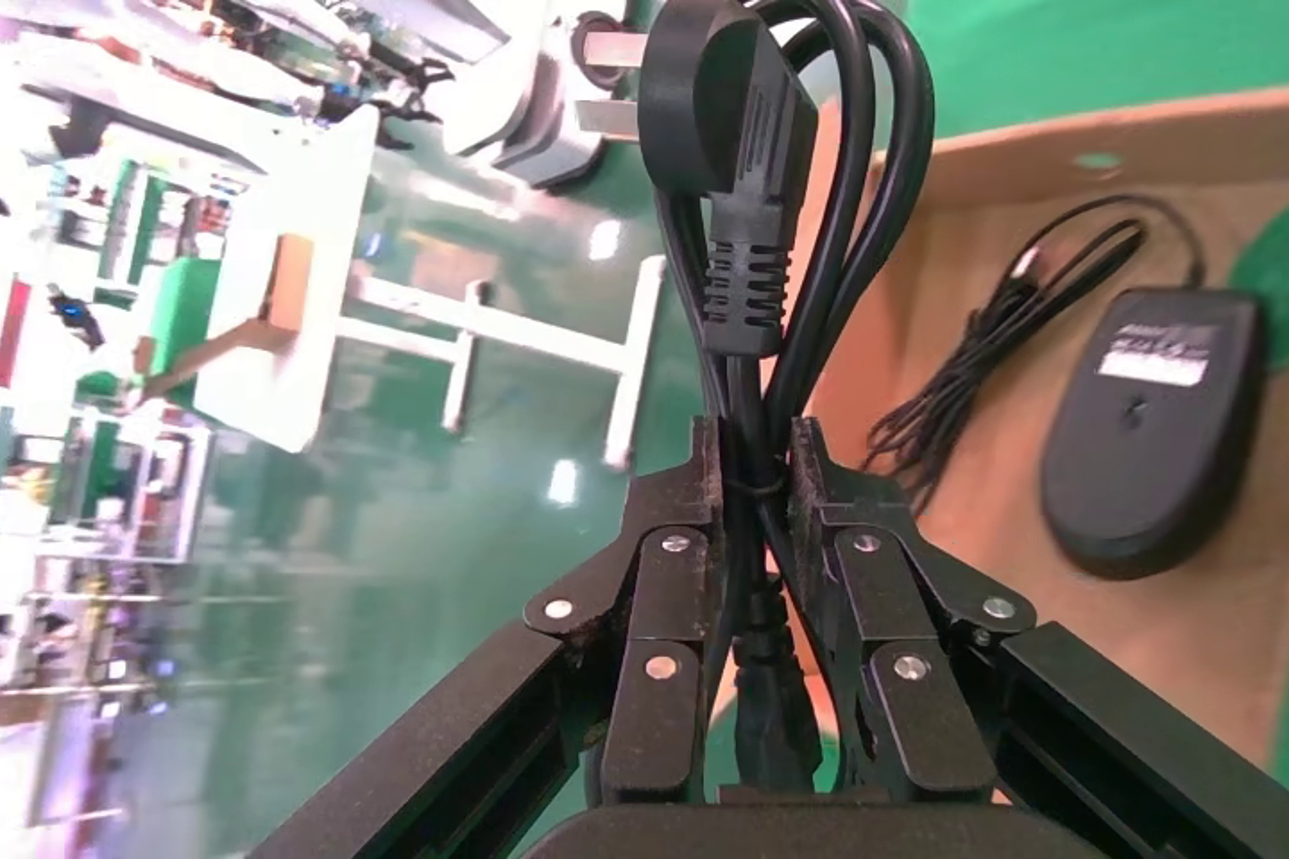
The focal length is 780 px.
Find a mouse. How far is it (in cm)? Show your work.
Location: (1146, 430)
Endpoints: (1111, 578), (1191, 288)
Size in pixels = √((1191 − 1111)² + (578 − 288)²) = 301 px
Physical size ≈ 10.3 cm
Depth = focal length × physical size ÷ size in pixels = 780 × 10.3 ÷ 301 = 26.7 cm
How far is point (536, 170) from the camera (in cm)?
194.1
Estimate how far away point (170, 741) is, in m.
3.65
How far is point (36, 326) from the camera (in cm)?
336.5
